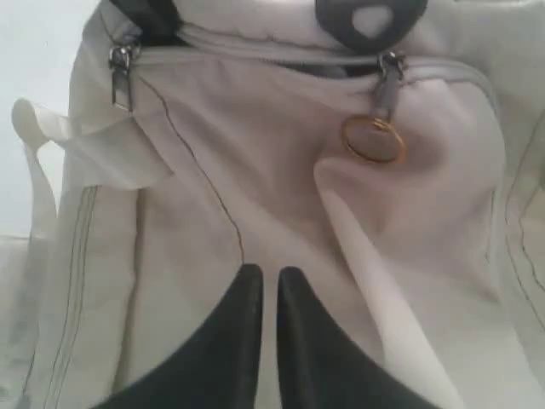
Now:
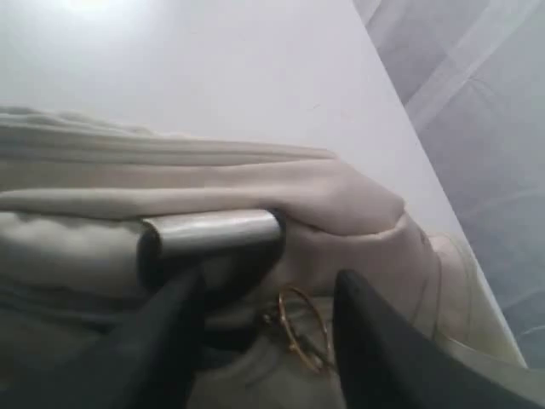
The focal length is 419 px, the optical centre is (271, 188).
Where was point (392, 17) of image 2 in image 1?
out of view
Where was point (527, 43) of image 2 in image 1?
out of view
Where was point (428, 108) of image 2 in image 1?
out of view
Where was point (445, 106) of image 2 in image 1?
out of view
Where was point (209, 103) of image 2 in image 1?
out of view
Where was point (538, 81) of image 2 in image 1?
out of view
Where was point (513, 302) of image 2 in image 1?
out of view
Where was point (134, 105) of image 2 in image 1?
out of view
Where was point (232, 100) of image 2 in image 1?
out of view
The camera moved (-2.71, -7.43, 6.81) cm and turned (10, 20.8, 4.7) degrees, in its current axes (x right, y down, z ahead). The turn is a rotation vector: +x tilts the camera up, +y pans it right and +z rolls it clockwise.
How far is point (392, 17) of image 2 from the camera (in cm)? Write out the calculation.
Same point in image 1: out of view, so can't triangulate
Estimated depth: about 76.5 cm
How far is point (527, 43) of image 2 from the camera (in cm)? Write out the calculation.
Same point in image 1: out of view, so can't triangulate
Estimated depth: about 53.4 cm
